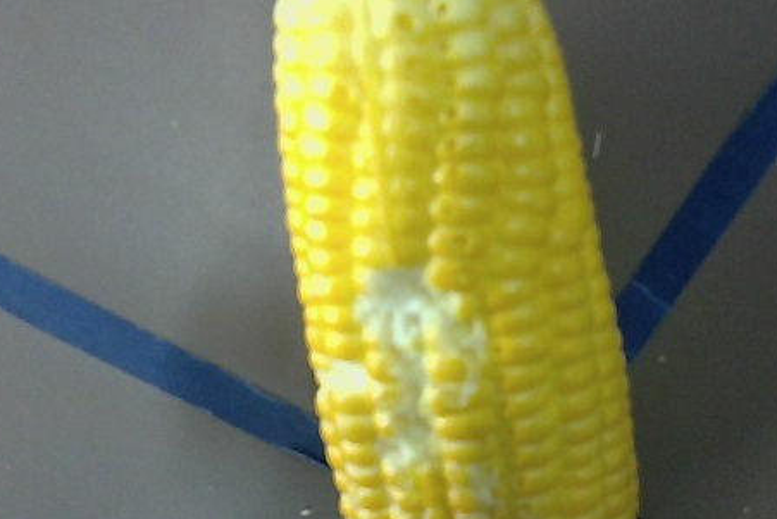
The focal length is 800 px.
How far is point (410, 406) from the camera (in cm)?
11.8
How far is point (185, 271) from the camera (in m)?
0.163
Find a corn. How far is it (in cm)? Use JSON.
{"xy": [466, 343], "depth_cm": 11.4}
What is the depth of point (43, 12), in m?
0.148
